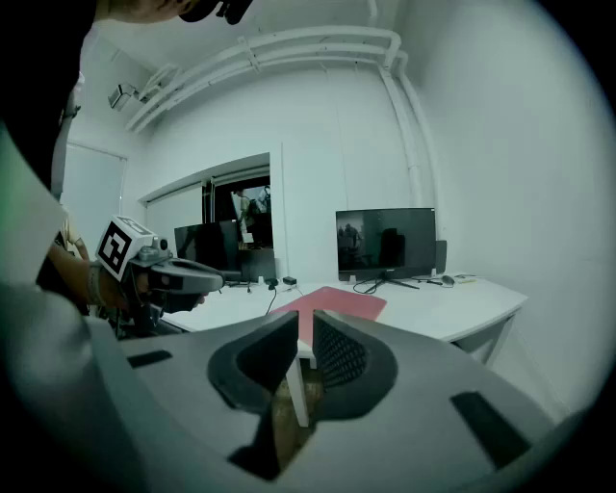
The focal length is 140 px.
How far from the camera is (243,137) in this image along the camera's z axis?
107.5 cm

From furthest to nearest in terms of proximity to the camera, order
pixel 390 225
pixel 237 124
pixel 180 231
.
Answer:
1. pixel 237 124
2. pixel 180 231
3. pixel 390 225

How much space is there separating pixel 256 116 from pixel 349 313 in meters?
1.664

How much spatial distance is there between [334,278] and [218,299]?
78.9cm

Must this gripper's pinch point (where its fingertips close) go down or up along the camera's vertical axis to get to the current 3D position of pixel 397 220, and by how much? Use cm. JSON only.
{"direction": "up", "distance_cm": 17.2}

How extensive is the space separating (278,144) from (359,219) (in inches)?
34.56

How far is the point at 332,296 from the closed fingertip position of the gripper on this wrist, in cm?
73.0

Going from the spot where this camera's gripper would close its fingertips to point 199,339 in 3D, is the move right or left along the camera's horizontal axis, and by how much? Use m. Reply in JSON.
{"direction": "left", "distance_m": 0.043}

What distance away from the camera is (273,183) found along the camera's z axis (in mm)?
1063

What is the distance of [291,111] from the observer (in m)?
1.015

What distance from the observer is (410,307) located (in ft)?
1.796

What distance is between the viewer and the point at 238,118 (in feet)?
3.520

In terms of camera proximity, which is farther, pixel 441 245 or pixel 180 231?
pixel 180 231

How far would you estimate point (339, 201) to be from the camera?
1.024 meters

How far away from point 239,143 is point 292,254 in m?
1.086

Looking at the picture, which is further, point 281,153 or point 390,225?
point 281,153

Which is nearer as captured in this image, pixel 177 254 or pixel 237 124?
pixel 177 254

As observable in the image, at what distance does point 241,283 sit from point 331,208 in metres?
0.893

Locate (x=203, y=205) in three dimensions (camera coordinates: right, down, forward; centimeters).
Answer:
(-111.2, -38.3, 134.2)

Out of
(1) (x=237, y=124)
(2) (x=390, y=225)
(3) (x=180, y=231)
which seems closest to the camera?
(2) (x=390, y=225)

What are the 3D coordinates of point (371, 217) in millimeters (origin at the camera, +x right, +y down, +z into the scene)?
(366, -139, 790)

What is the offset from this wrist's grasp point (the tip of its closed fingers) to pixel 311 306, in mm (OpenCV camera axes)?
(27, 266, 564)

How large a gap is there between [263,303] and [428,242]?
40.73 inches

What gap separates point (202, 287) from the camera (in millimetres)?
167

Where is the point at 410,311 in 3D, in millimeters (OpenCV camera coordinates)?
(452, 308, 521)

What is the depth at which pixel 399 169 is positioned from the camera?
955 millimetres

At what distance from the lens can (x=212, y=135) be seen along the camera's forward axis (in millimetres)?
1110
